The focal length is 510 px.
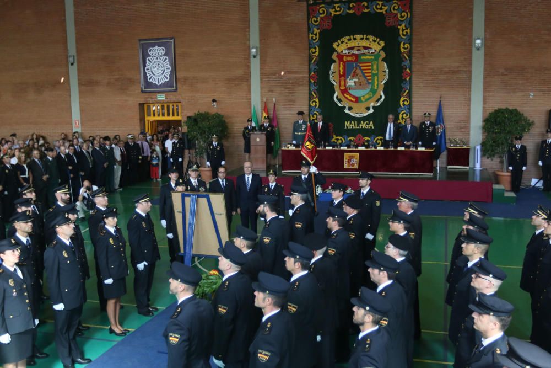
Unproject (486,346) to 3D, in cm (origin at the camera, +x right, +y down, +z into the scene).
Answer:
(149, 115, 362)

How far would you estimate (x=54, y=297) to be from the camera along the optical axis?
18.0 feet

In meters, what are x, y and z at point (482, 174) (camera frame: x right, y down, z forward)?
(6.26, -0.30, 15.52)

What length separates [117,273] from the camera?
624 centimetres

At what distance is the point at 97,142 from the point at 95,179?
1327 millimetres

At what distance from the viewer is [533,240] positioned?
6.26m

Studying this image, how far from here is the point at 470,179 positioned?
48.0 ft

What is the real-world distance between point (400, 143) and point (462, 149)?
222cm

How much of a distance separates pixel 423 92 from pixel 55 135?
1437cm

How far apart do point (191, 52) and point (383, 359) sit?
56.1 feet

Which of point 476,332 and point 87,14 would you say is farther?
point 87,14

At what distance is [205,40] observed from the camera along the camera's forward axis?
61.7 ft

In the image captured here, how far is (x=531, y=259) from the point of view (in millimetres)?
6180

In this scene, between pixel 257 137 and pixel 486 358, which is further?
pixel 257 137

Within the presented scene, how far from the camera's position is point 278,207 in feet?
31.1

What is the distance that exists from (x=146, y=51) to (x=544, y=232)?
650 inches

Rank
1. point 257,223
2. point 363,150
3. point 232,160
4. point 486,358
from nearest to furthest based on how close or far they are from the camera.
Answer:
point 486,358 < point 257,223 < point 363,150 < point 232,160

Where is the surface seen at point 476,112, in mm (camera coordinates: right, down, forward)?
(6635, -2360, 16891)

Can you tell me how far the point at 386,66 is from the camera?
1730 centimetres

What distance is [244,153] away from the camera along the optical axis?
61.9ft

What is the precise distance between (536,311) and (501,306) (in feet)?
7.79

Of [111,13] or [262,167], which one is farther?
[111,13]

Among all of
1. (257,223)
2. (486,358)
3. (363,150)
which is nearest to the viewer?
(486,358)
